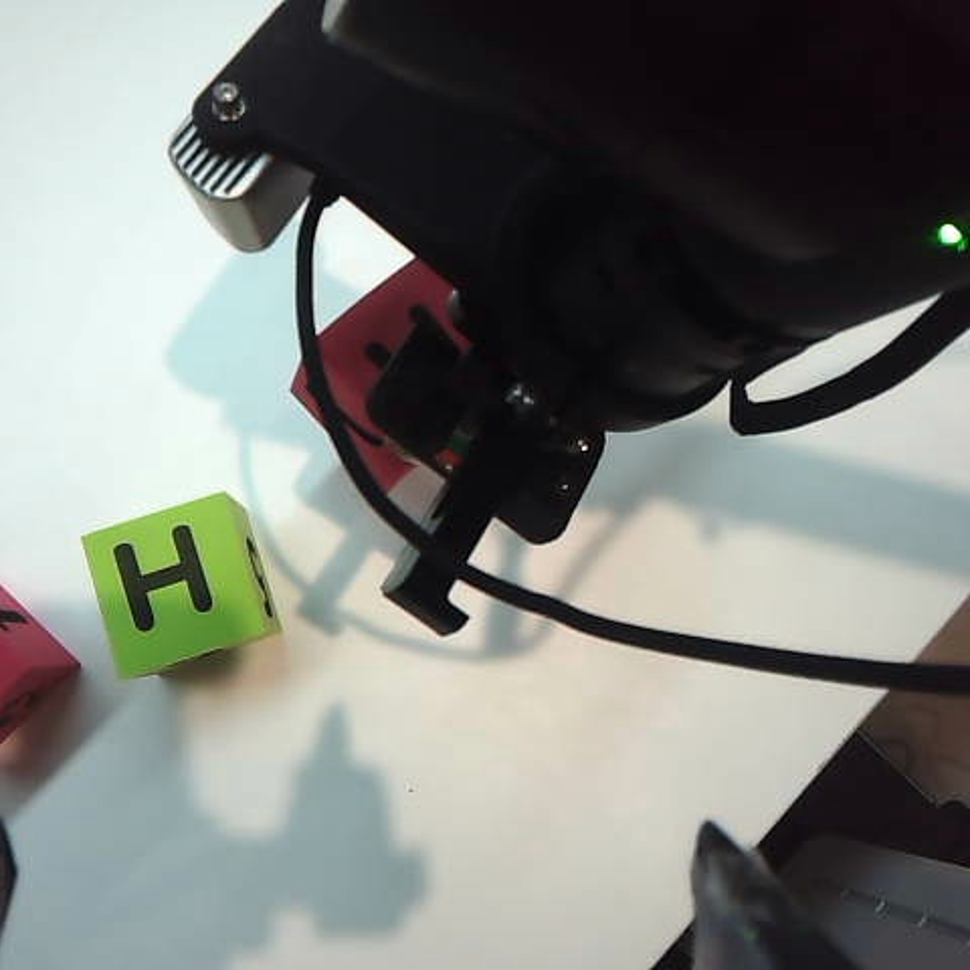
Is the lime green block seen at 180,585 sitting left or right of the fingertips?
left

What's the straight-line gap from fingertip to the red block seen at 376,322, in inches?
8.3

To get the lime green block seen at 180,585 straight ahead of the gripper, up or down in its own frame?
down

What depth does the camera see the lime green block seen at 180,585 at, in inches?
12.3

